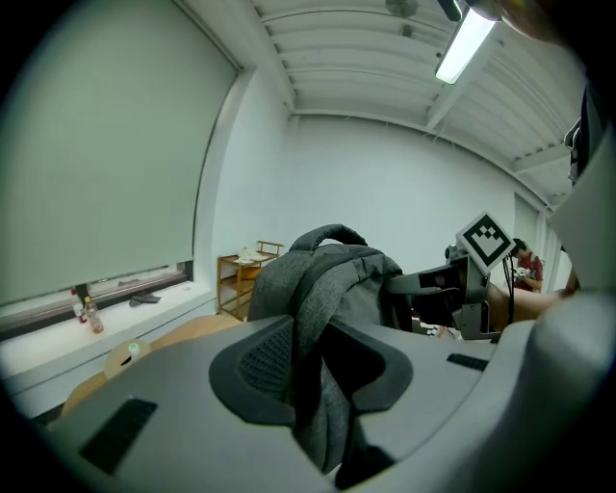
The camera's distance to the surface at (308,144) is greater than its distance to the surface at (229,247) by 0.67 metres.
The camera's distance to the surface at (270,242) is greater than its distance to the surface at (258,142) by 0.94 metres.
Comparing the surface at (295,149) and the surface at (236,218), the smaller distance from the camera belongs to the surface at (236,218).
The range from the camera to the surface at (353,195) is 2.08 metres.
